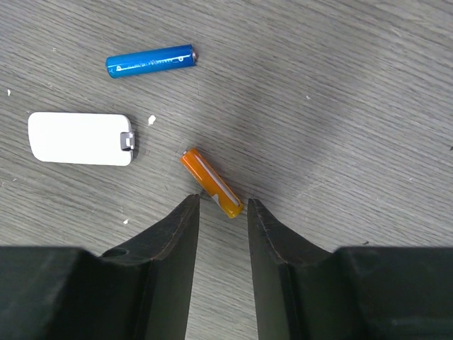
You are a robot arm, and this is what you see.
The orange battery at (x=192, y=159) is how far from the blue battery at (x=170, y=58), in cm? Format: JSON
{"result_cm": 4.9}
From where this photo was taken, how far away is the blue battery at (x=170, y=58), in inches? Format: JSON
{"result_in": 5.1}
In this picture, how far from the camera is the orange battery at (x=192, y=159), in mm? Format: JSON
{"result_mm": 141}
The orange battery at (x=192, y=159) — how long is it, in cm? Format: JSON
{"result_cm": 4.3}
